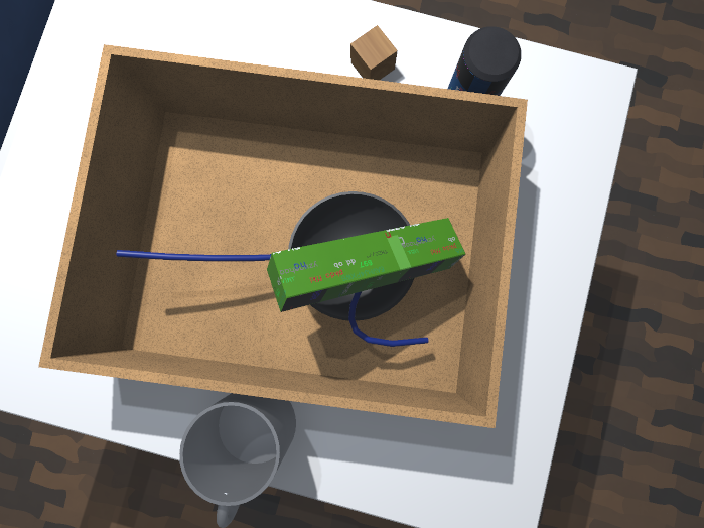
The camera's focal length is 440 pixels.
How far back from the lens is the mug @ <236, 449>?
489 mm

Identify whichever of the box @ <362, 262> and pixel <118, 174> lies farther from the camera.
pixel <118, 174>

What distance separates the box @ <362, 262> from pixel <422, 215>?
155 mm

